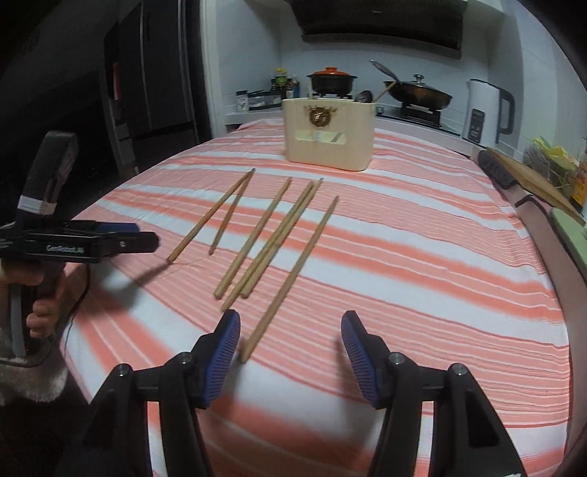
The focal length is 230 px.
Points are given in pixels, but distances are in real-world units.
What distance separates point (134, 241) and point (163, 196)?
0.226 metres

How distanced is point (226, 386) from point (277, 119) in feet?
2.853

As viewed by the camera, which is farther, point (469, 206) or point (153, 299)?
point (469, 206)

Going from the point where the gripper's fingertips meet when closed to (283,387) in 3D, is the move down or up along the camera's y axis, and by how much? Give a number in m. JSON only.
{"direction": "down", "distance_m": 0.042}

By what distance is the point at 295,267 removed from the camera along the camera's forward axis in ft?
0.637

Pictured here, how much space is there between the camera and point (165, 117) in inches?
38.07

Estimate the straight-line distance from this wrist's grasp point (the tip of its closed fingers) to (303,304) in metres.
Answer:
0.037

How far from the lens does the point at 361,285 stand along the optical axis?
176mm

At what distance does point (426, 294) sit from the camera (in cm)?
16.2

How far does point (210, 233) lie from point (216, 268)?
0.063 m

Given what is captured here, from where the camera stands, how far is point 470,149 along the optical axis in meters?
0.505

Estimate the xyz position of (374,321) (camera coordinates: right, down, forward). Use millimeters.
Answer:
(61, 49, 149)

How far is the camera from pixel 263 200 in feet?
0.955

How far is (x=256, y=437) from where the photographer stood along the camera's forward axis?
0.091 metres

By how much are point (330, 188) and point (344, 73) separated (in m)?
0.897

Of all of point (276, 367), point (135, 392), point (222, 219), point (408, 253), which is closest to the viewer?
point (135, 392)

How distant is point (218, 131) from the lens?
89.6cm

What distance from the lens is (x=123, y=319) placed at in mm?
149

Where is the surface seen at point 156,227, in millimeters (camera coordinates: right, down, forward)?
(-177, -35, 262)

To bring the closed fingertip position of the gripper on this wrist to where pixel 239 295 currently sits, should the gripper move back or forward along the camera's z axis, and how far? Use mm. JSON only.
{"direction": "forward", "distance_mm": 43}

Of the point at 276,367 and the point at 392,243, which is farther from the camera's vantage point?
the point at 392,243

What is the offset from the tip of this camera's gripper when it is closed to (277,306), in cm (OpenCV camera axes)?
(-1.0, 0.2, 3.4)

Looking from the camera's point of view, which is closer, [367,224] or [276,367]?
[276,367]

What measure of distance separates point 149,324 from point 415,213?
0.314 m

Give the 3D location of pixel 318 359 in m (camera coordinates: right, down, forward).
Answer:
(0.018, 0.066, 0.130)

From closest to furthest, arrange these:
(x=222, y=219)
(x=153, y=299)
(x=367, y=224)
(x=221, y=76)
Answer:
(x=153, y=299)
(x=367, y=224)
(x=222, y=219)
(x=221, y=76)

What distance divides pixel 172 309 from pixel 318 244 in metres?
0.145
